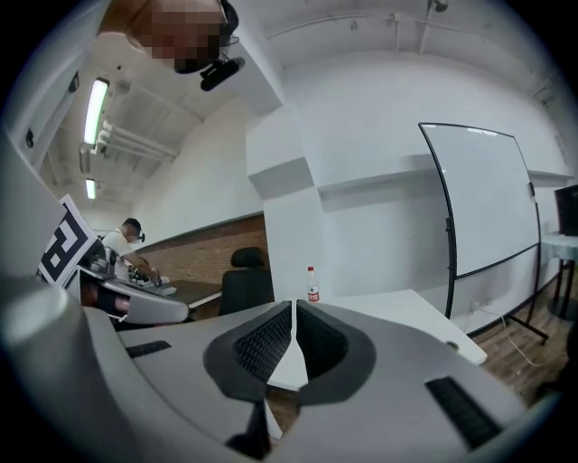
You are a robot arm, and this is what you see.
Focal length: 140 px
**Say whether the point at (375, 233) is located less than 50 inches from the camera that shot this.**
yes

**What distance is the point at (192, 250) from the camera at, in inches?**
63.1 inches

**Estimate the distance between the camera and the point at (365, 275). Answer in inches.**
34.7 inches

